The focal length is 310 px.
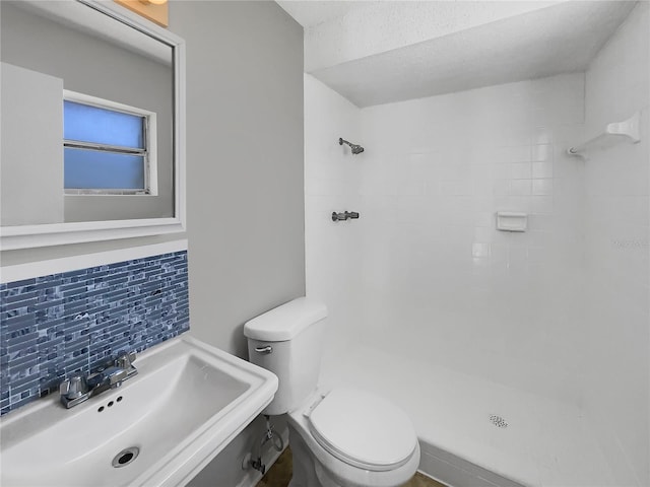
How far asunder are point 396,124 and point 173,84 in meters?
1.67

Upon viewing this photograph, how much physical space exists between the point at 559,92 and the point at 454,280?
4.22 ft

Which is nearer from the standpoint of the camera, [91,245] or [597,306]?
[91,245]

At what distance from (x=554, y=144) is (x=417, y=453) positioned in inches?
72.0

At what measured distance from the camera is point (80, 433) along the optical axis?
785 mm

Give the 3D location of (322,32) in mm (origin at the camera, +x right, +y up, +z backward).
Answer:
(-14, 1167, -1712)

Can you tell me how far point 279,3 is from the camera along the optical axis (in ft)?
5.12

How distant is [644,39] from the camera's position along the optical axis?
1113 millimetres

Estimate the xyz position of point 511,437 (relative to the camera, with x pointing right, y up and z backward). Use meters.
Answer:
(0.96, -1.00, -1.58)

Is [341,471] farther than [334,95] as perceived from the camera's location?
No

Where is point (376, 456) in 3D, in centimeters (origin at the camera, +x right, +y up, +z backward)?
(19, -78, -113)

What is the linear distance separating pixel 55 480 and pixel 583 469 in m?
1.98

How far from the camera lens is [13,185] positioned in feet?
2.40

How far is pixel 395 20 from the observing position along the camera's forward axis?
4.92ft

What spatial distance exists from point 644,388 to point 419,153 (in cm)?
170

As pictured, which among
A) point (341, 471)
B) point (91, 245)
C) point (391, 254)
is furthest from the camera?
point (391, 254)

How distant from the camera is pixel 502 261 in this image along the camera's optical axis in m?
2.02

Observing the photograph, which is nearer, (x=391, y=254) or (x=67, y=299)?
(x=67, y=299)

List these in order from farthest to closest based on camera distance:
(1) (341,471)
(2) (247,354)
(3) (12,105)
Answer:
1. (2) (247,354)
2. (1) (341,471)
3. (3) (12,105)

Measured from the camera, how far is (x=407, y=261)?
7.71 ft

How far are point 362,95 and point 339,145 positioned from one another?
1.27 ft

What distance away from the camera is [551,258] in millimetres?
1881

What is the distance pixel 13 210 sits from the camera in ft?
2.39
